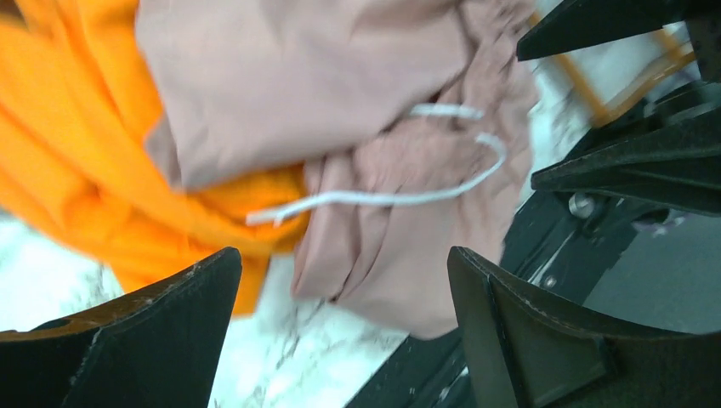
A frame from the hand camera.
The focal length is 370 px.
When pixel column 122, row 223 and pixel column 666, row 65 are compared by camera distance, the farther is pixel column 666, row 65.
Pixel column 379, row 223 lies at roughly 232 millimetres from the camera.
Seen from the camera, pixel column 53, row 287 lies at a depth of 272 millimetres.
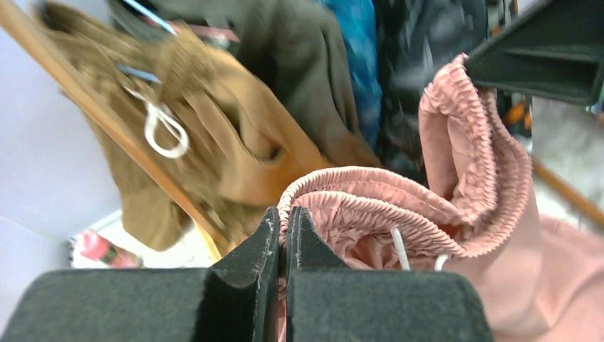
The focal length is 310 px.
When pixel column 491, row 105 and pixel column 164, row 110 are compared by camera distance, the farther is pixel column 164, row 110.
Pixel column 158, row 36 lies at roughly 422 millimetres from the camera.
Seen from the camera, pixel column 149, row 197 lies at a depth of 719 millimetres.
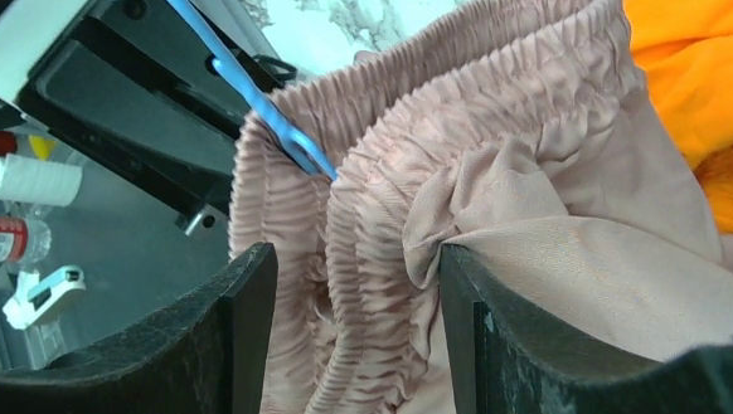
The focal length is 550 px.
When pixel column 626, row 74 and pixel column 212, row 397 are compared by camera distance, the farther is pixel column 626, row 74.
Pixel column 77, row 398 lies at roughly 52 millimetres from the camera.
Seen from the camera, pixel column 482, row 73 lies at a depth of 153 millimetres.
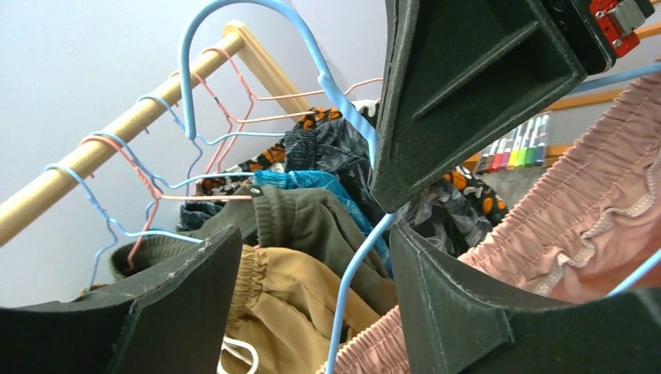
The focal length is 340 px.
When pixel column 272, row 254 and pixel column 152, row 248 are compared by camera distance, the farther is pixel column 152, row 248.
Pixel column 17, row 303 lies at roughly 462 millimetres from the camera.
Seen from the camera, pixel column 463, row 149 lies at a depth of 125 millimetres.
